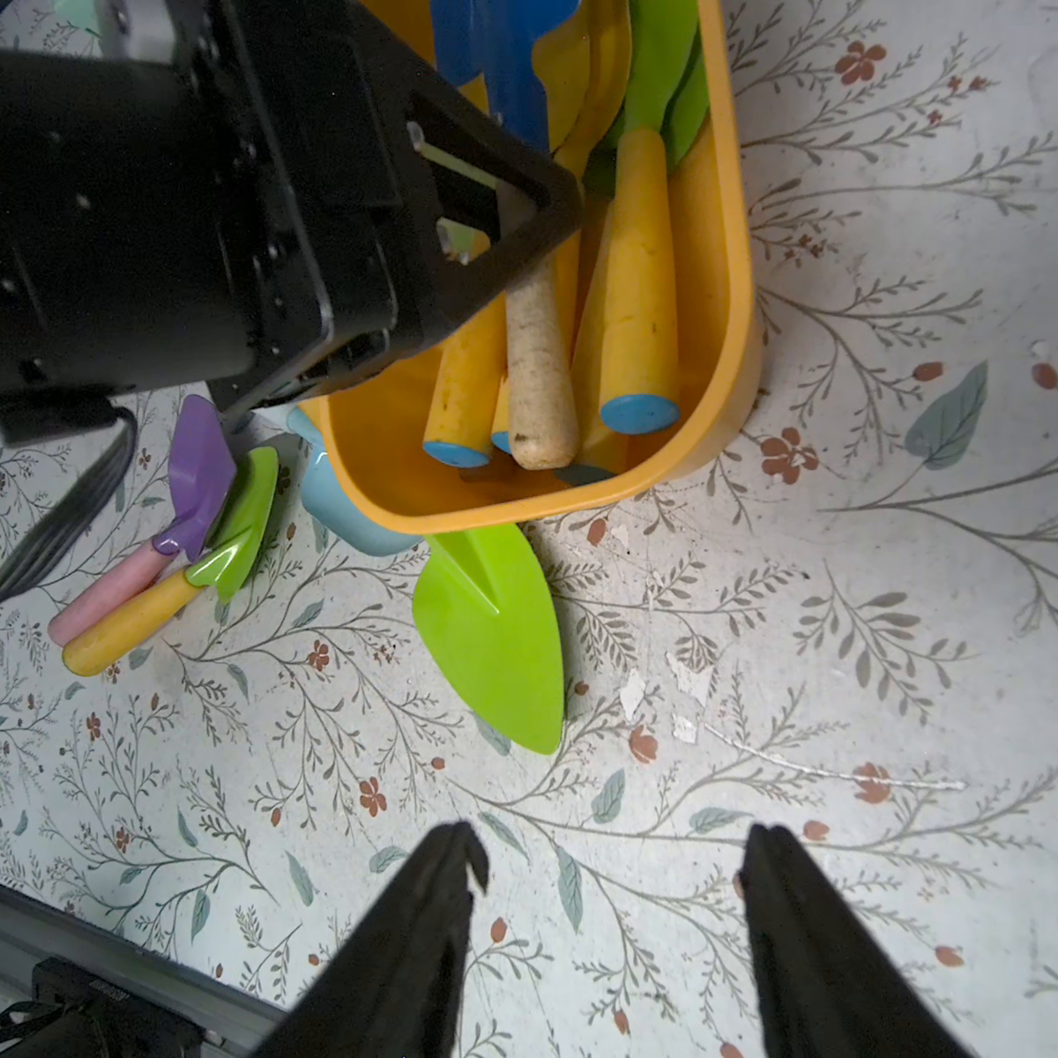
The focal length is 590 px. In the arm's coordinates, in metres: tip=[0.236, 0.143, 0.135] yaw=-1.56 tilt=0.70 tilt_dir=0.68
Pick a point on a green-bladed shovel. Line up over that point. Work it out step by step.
Green-bladed shovel: at (496, 632)
Going straight down, the gripper lands at: (784, 697)
Error right in the picture ≈ -0.124 m
Error up in the picture ≈ 0.014 m
Picture right, in the arm's axes = (cos(yaw), sin(yaw)) = (cos(-1.56), sin(-1.56)) = (0.011, -1.000)
Picture up, in the arm's axes = (-sin(yaw), cos(yaw)) = (1.000, 0.011)
Move = error right * picture right + error up * picture up = -0.124 * (0.011, -1.000) + 0.014 * (1.000, 0.011) = (0.013, 0.124) m
New position = tip + move = (0.236, 0.143) + (0.013, 0.124) = (0.249, 0.267) m
Length of the move = sqrt(0.013^2 + 0.124^2) = 0.125 m
Lined up before moving (within 0.02 m)? 0.125 >= 0.02, so no
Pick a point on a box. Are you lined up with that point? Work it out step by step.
Box: at (739, 275)
Going straight down, the gripper lands at: (784, 697)
Error right in the picture ≈ 0.004 m
Error up in the picture ≈ 0.112 m
Picture right, in the arm's axes = (cos(yaw), sin(yaw)) = (cos(-1.56), sin(-1.56)) = (0.011, -1.000)
Picture up, in the arm's axes = (-sin(yaw), cos(yaw)) = (1.000, 0.011)
Move = error right * picture right + error up * picture up = 0.004 * (0.011, -1.000) + 0.112 * (1.000, 0.011) = (0.112, -0.003) m
New position = tip + move = (0.236, 0.143) + (0.112, -0.003) = (0.348, 0.140) m
Length of the move = sqrt(0.112^2 + (-0.003)^2) = 0.112 m
Lined up (within 0.02 m)? 0.112 >= 0.02, so no
